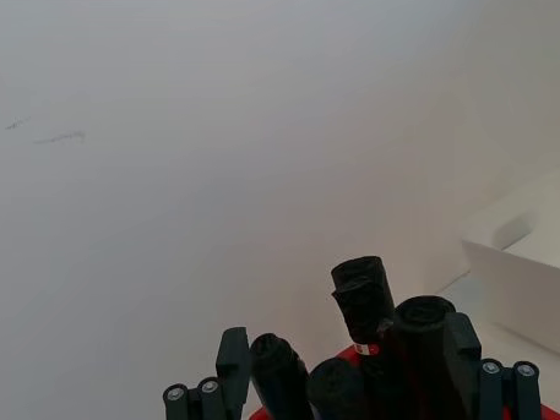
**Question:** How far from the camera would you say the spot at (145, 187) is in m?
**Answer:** Approximately 0.476 metres.

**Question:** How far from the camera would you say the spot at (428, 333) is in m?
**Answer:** Approximately 0.316 metres.

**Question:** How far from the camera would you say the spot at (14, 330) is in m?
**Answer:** Approximately 0.454 metres.

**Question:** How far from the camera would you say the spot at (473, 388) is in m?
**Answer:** Approximately 0.153 metres.

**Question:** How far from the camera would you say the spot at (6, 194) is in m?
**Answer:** Approximately 0.434 metres.

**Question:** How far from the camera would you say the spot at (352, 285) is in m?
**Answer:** Approximately 0.415 metres.

